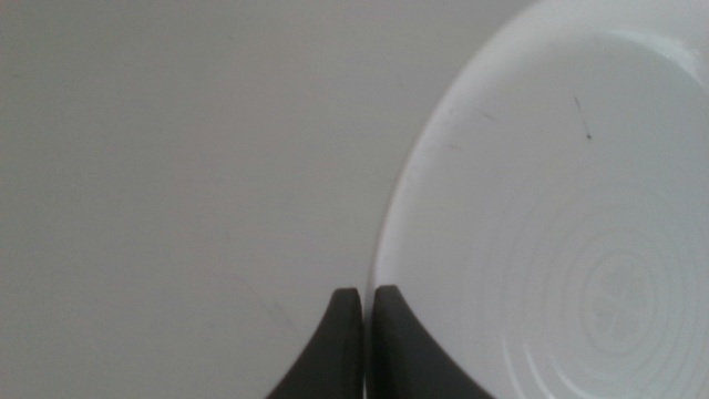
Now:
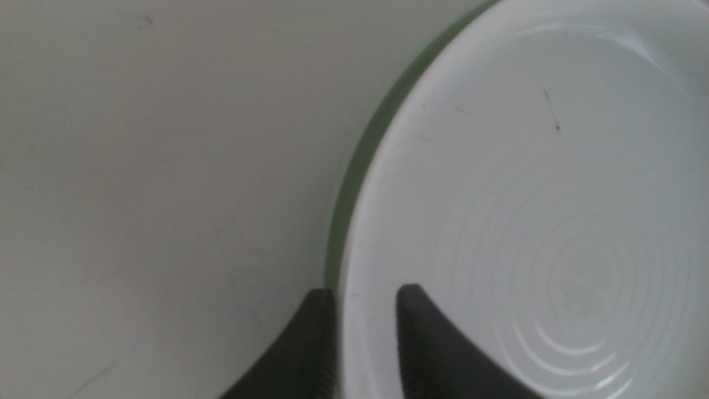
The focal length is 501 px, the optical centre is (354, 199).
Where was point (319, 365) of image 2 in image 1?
on the gripper
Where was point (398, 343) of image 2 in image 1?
on the gripper
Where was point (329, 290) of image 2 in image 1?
on the gripper
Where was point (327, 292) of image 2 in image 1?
on the gripper
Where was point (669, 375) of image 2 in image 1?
out of view
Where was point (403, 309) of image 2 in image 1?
on the gripper
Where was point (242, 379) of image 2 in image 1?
on the gripper
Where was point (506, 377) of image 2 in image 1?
on the gripper
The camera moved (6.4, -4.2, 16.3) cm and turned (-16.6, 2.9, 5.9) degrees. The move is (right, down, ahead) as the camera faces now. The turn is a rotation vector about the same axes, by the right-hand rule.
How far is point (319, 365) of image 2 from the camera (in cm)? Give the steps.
Same point in image 1: it moves with the camera, so can't triangulate
Estimated depth ≈ 8.6 cm
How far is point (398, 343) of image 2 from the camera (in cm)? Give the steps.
Same point in image 1: it moves with the camera, so can't triangulate
Estimated depth ≈ 9.0 cm
